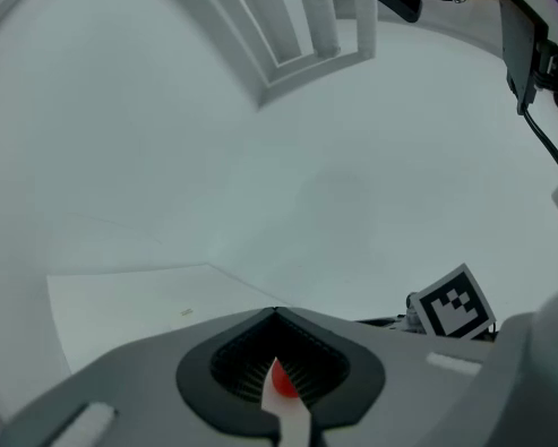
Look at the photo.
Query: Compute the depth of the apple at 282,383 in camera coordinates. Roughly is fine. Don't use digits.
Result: Nine inches.
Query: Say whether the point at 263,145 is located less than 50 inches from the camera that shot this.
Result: Yes.
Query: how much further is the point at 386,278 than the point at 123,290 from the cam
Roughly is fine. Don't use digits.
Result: Eight inches.
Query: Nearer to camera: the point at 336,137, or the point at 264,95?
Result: The point at 336,137.
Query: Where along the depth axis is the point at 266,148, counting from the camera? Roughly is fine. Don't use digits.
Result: Thirty inches.
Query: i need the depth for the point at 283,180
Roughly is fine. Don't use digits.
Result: Twenty-eight inches.
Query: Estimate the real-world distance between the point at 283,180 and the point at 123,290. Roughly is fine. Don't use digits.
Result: Twenty-six inches.
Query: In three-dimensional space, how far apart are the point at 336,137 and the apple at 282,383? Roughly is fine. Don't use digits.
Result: Thirty-one inches.
